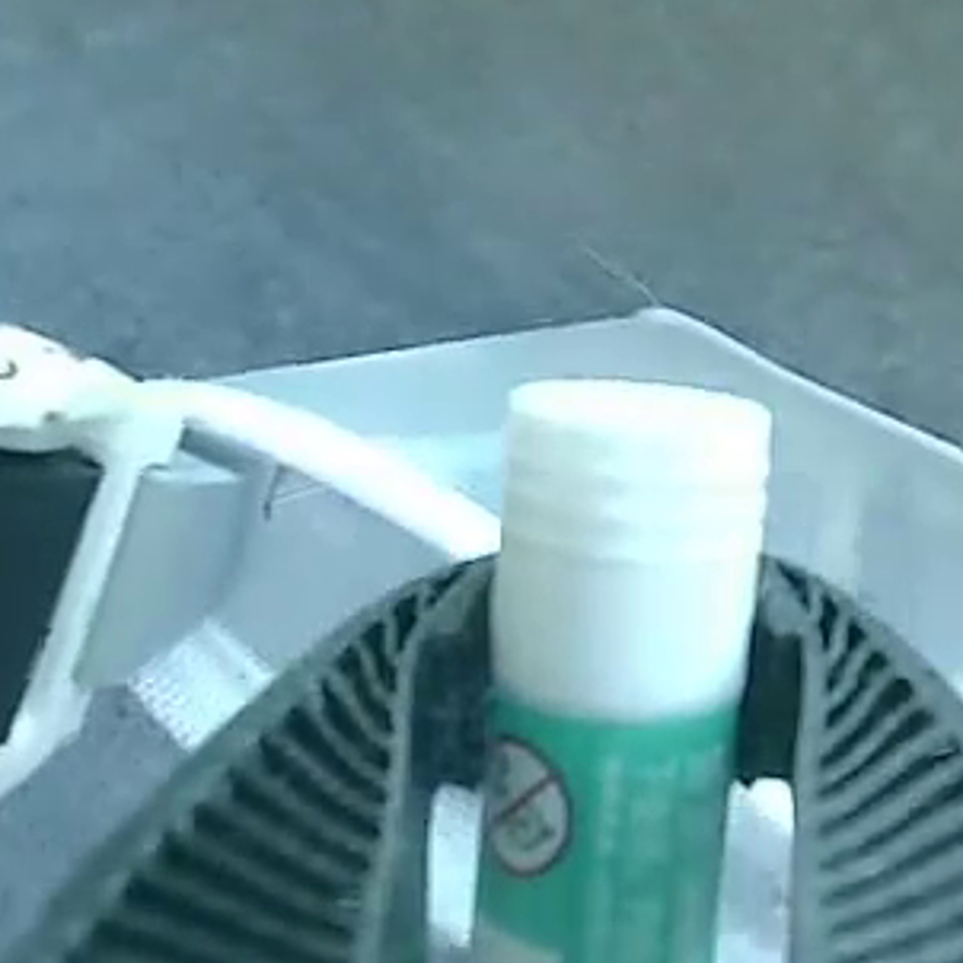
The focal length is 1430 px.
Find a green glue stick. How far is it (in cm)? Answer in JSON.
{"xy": [623, 805], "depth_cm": 11.9}
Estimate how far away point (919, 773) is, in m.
0.103
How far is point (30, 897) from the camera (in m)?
0.340
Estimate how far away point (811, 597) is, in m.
0.126
